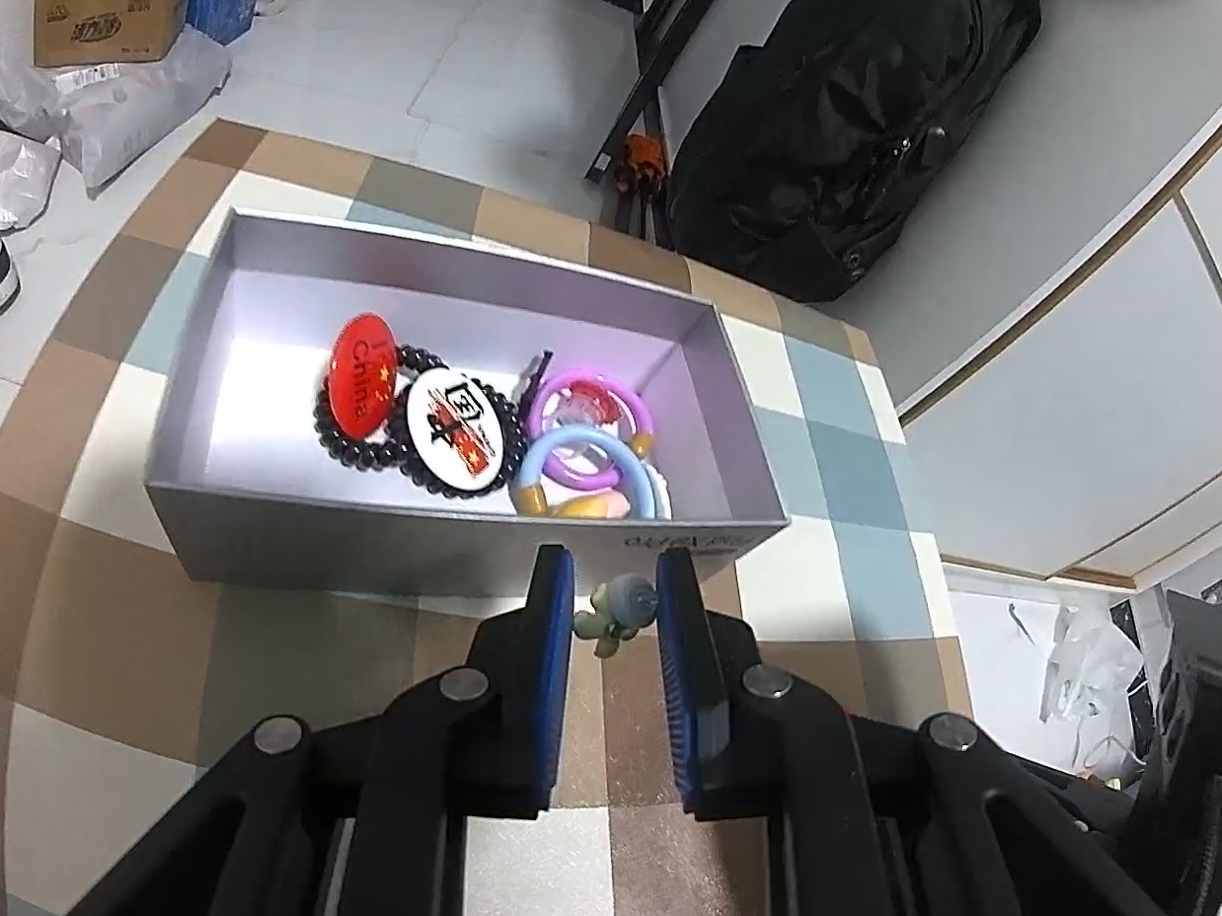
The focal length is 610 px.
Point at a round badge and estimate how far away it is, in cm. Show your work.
Location: (454, 429)
Edge pixels: (419, 376), (491, 483)
Apparent span = √((491 - 419)² + (483 - 376)²) = 129 px
Physical span ≈ 4.2 cm
Depth = focal length × physical span / apparent span = 610 × 4.2 / 129 = 19.9 cm
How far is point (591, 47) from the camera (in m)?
1.603
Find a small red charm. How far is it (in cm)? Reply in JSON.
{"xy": [361, 381], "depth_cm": 18.4}
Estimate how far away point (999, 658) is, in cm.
91.8
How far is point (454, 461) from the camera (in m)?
0.189
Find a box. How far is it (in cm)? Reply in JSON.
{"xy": [252, 501], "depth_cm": 11.4}
